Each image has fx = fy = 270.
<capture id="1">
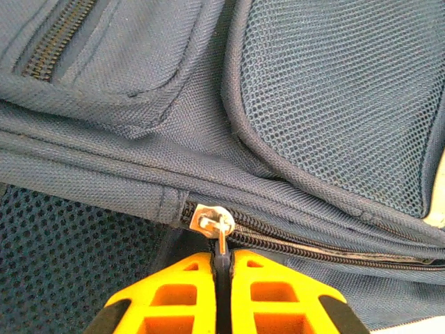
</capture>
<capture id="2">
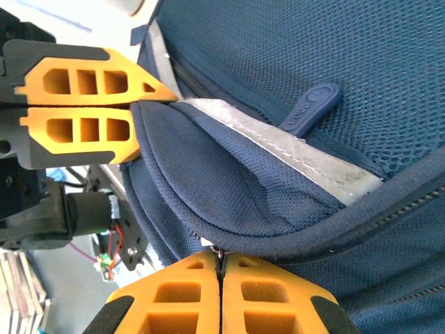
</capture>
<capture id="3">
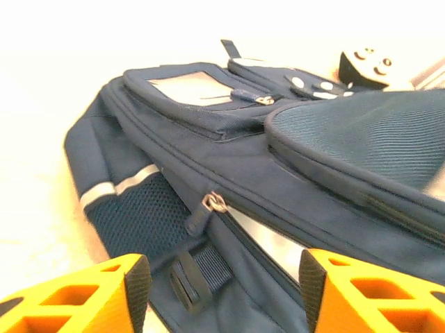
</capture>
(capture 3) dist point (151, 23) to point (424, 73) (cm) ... 80
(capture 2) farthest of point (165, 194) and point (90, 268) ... point (90, 268)
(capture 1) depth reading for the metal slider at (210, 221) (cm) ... 8
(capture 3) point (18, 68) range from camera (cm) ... 30
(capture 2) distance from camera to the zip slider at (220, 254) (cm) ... 9
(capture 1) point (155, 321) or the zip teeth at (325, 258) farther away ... zip teeth at (325, 258)
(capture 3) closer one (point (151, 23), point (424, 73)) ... point (151, 23)
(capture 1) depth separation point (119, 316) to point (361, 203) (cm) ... 4
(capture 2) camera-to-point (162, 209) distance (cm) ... 11
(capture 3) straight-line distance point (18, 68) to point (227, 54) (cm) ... 31
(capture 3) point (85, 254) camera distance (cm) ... 24
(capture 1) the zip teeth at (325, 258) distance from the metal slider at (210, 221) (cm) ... 5
